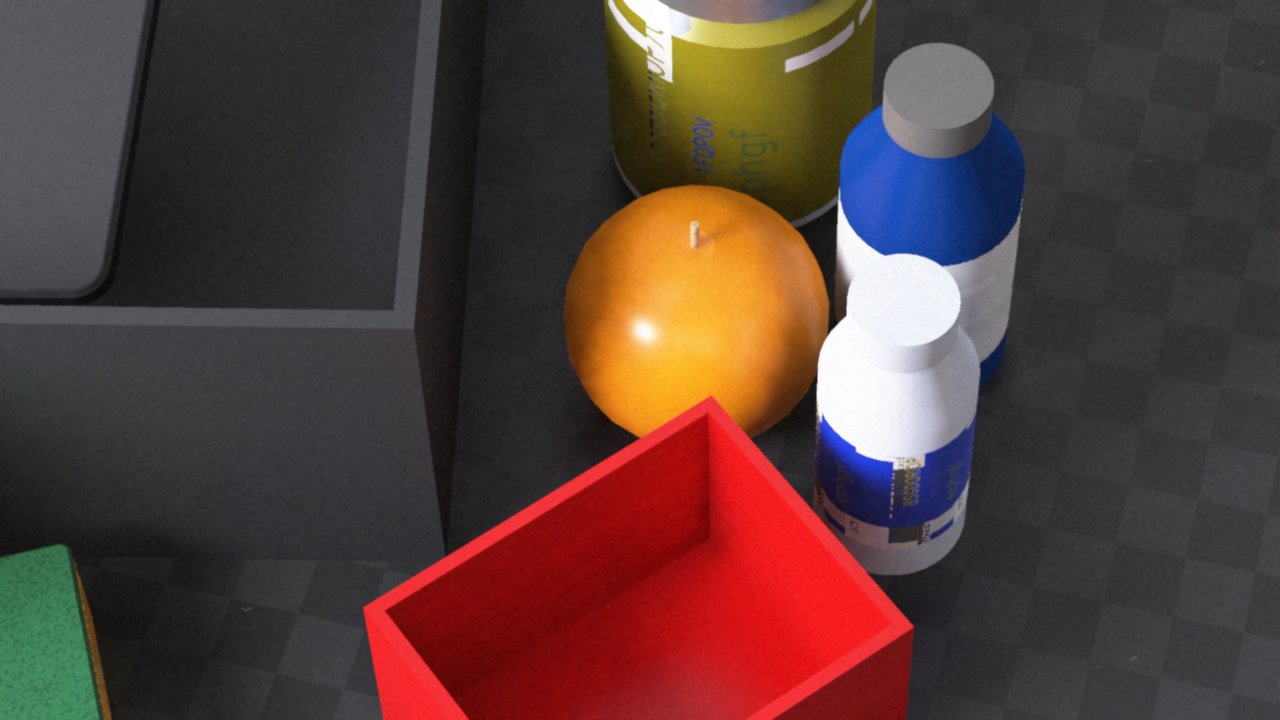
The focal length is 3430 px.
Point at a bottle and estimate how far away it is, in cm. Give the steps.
Pixel: (936, 188)
Opposite edges: (839, 201), (1019, 222)
Size in the image = sqrt((1019 - 839)^2 + (222 - 201)^2) = 181 px
Real size: about 5.1 cm
Distance = focal length * real size / size in the image = 3430 * 5.1 / 181 = 96.6 cm
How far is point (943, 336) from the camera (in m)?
0.908
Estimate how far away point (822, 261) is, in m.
1.052
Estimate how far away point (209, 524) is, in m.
0.982
